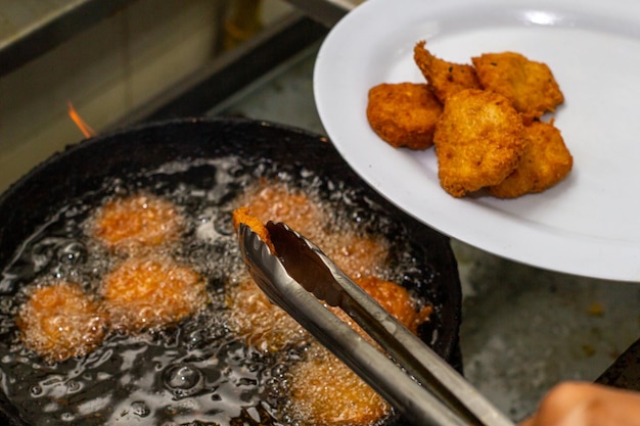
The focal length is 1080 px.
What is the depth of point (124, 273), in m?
0.630
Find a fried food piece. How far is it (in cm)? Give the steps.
Position in the image: (477, 141)
Edges: (459, 196), (493, 92)
Size in the image = √((493 - 459)² + (196 - 92)²) = 109 px
Physical size ≈ 5.9 cm
Depth = focal length × physical size / size in the image = 1080 × 5.9 / 109 = 58.5 cm
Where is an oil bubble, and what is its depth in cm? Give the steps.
Position in the image: (183, 380)
Edges: (163, 375), (203, 384)
Size in the image = √((203 - 163)² + (384 - 375)²) = 41 px
Physical size ≈ 2.3 cm
Depth = focal length × physical size / size in the image = 1080 × 2.3 / 41 = 60.6 cm
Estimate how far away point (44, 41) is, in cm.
71.1
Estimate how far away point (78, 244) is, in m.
0.645
